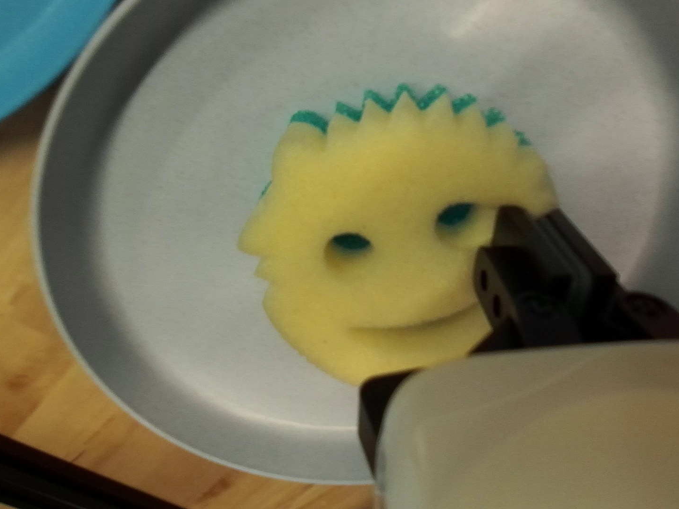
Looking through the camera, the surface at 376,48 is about 0.165 metres away.
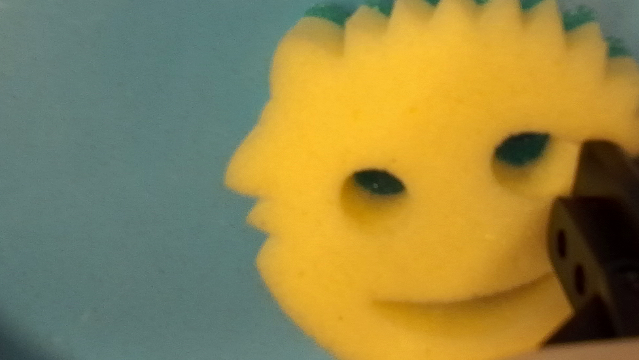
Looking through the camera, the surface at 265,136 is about 0.153 metres away.
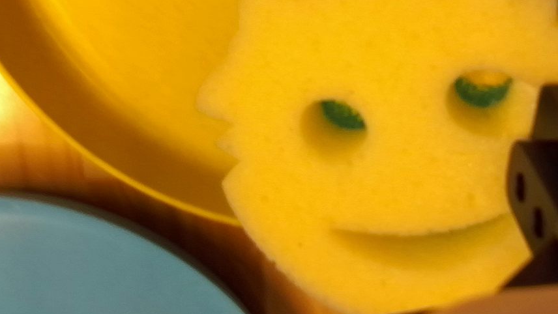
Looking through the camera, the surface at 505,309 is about 0.076 metres away.
